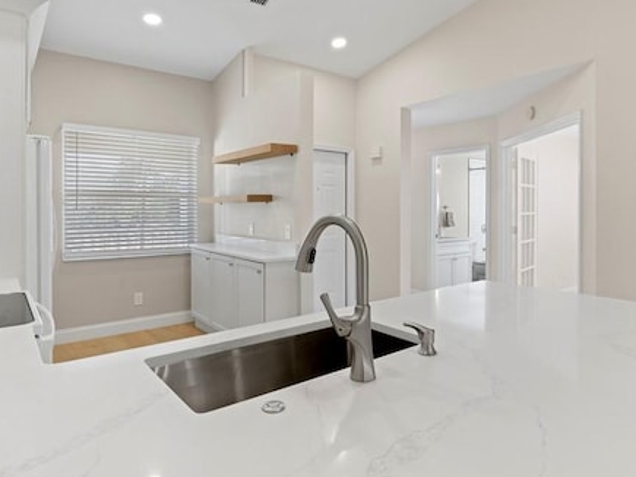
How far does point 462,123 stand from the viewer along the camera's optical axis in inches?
214

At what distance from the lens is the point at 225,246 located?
4.90 m

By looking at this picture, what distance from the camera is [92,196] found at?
14.8 ft

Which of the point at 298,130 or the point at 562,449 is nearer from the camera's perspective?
the point at 562,449

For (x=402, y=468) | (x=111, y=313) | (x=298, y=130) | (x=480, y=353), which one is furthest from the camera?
(x=111, y=313)

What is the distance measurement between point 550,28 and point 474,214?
3.94 m

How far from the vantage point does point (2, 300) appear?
1861 millimetres

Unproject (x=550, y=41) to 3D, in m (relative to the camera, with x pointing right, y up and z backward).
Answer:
(1.86, 1.58, -3.33)

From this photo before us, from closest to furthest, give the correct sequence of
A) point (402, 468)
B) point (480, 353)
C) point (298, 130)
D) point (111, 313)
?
point (402, 468) → point (480, 353) → point (298, 130) → point (111, 313)

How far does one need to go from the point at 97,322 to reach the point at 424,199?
4.20 m

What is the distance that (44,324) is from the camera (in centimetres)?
197

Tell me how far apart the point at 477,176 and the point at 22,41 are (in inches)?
257

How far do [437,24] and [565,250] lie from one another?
4.16 m

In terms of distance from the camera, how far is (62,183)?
435cm

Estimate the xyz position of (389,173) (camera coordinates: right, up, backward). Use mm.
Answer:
(812, 741, -4826)

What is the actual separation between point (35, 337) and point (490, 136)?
501cm

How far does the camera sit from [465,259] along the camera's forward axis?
6.48 m

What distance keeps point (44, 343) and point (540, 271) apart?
5.93 meters

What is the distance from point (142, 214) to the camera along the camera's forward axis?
4.81 m

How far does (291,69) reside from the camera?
15.6ft

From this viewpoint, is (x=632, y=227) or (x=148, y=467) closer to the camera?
(x=148, y=467)

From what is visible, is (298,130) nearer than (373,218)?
Yes

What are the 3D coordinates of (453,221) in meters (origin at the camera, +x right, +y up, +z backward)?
(2.08, 0.27, -6.56)
